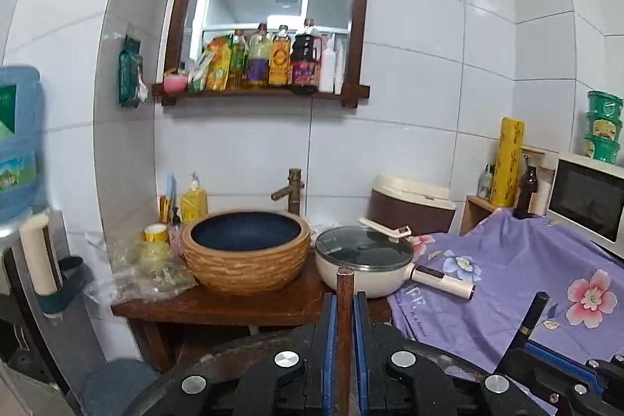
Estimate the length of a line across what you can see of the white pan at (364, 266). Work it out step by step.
Real span ≈ 19.8 cm
Opposite edges: (388, 294), (403, 228)
Span in the image = √((403 - 388)² + (294 - 228)²) = 68 px
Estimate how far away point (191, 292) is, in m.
0.756
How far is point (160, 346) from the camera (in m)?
0.717
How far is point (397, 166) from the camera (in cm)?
115.9
